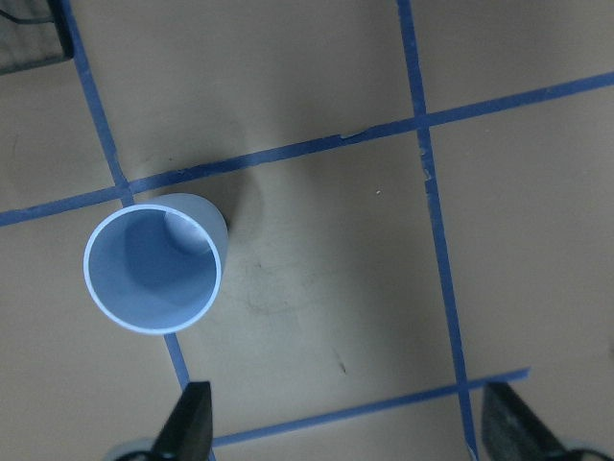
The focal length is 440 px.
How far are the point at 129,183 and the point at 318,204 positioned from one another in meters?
0.128

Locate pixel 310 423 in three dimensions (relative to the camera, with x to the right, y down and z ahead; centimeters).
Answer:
(0.1, 14.9, 34.8)

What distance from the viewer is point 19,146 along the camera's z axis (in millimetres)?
291

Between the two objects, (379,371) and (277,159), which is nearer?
(277,159)

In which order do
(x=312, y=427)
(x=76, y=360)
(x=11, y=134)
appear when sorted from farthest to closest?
(x=312, y=427), (x=76, y=360), (x=11, y=134)

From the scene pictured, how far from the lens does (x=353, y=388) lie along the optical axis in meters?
0.342

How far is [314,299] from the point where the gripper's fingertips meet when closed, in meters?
0.165

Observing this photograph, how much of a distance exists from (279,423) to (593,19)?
360 mm

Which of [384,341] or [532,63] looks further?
[384,341]

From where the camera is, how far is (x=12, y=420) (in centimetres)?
33.5

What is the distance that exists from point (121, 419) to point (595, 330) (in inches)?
14.50

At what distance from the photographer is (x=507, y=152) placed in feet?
1.005

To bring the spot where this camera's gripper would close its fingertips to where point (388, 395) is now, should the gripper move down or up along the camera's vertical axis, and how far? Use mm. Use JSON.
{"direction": "down", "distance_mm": 69}

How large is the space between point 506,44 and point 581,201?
0.403 ft

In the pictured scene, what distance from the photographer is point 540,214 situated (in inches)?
12.52

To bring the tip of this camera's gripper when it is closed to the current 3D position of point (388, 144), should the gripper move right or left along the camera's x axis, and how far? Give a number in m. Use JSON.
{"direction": "right", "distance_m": 0.041}

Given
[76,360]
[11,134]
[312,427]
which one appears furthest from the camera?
[312,427]

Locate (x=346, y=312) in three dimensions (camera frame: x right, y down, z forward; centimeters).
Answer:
(2.7, 5.9, 32.8)

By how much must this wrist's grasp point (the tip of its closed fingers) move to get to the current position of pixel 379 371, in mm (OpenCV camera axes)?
(41, 49, 180)

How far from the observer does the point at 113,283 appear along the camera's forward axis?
10.21 inches

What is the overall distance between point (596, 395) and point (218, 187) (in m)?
0.335

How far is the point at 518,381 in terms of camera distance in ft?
1.140

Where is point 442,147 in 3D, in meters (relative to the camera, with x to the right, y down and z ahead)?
(0.091, -0.058, 0.303)

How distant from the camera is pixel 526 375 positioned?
1.136ft

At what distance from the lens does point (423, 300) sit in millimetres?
329

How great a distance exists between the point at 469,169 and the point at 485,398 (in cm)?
20.0
